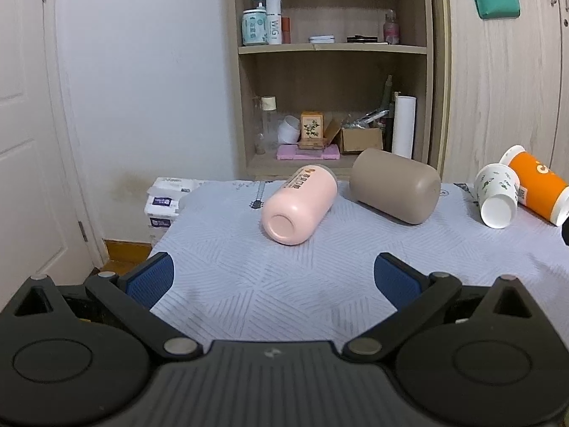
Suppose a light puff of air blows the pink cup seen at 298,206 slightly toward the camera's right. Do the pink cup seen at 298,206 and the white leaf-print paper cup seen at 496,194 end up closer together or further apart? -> closer together
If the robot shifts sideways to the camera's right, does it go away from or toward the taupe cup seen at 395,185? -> toward
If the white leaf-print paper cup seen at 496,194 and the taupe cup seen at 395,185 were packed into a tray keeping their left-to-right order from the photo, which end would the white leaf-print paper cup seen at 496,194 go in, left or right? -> right
